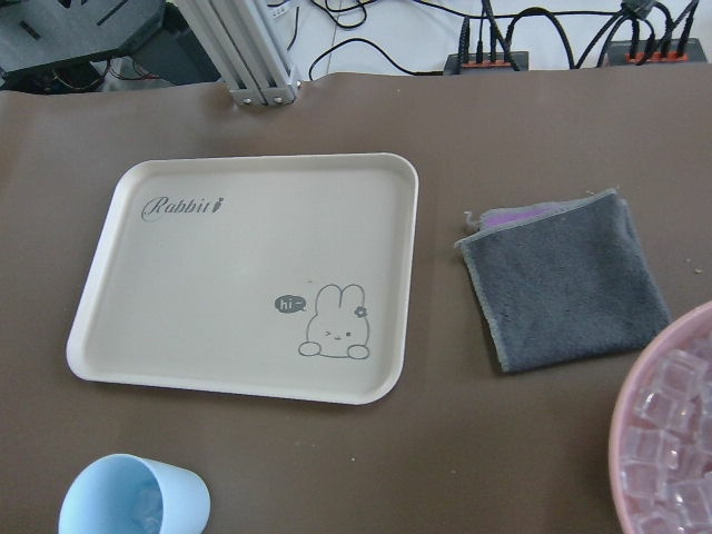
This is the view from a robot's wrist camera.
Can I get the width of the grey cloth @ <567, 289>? 4.9 inches
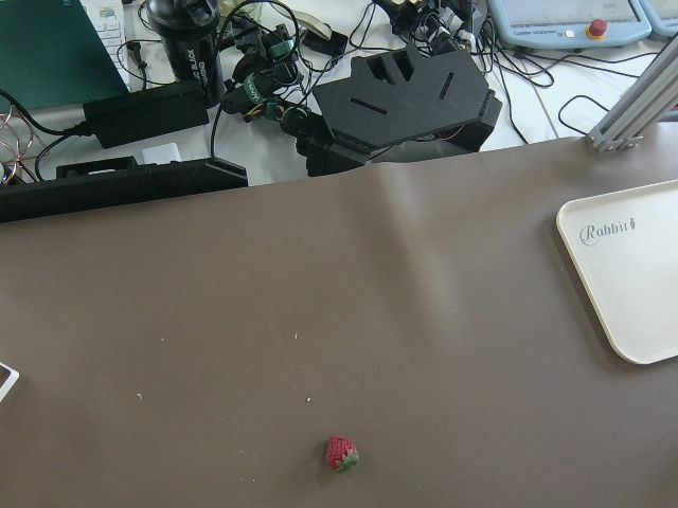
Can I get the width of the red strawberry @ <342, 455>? 1.4 inches
